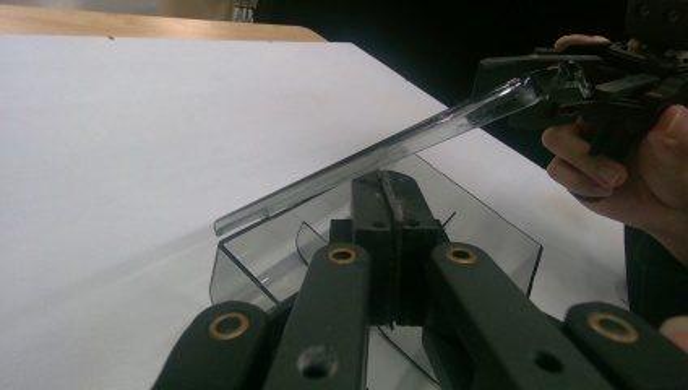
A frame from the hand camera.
Hey, which is nearer the camera, the spot at pixel [622, 73] or the spot at pixel [359, 25]?
spot at pixel [622, 73]
Judging from the image, how far is the spot at pixel [359, 25] from the spot at pixel [72, 208] (cm)? Digits only.
92.3
Estimate depth: the spot at pixel [622, 122]. Use cm. Digits only.
21.6
Can you estimate how far the spot at pixel [622, 122] is from the spot at pixel [93, 210] (cm)? Digits only.
31.2
Out of the spot at pixel [72, 208] and the spot at pixel [490, 242], which one is the farther away?
spot at pixel [490, 242]
